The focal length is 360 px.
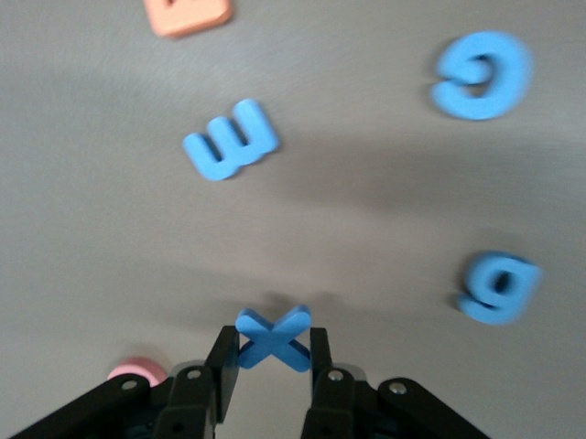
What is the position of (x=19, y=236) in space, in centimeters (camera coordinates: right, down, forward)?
(-14.5, 0.7, 18.5)

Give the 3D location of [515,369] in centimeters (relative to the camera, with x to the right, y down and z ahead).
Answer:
(11.0, 7.3, 17.6)

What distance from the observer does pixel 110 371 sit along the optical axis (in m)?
0.203

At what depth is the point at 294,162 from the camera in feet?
0.521

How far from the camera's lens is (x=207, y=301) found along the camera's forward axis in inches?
7.21

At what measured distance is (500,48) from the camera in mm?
133

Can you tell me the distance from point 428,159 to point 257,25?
0.299 ft

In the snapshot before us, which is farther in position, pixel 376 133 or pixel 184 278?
pixel 184 278

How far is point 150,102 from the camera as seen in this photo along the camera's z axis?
0.158 metres

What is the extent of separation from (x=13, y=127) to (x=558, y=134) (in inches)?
9.63

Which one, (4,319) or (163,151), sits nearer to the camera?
(163,151)

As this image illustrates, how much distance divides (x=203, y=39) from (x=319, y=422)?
148 millimetres

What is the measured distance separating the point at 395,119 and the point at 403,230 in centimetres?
5.0

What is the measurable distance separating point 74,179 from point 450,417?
0.184 metres

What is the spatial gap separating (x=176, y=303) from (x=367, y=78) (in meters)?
0.143

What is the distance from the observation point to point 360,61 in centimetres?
14.5

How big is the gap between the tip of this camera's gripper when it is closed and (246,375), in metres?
0.039

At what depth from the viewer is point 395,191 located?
0.518 feet

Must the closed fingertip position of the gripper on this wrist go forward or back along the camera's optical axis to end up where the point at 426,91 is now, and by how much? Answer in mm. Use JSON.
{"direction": "back", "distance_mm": 19}

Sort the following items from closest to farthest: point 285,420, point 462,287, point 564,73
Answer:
point 564,73 < point 462,287 < point 285,420

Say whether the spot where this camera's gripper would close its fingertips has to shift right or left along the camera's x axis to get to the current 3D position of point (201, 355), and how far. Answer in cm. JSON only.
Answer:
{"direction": "left", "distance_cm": 4.1}

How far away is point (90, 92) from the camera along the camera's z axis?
160mm

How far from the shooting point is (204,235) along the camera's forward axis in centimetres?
17.3

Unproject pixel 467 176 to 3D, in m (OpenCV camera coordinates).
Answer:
(0.074, -0.021, 0.153)

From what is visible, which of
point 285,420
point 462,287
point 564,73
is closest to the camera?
point 564,73

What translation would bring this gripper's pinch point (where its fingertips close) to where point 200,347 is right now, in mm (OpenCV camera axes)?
(-41, 5, 27)
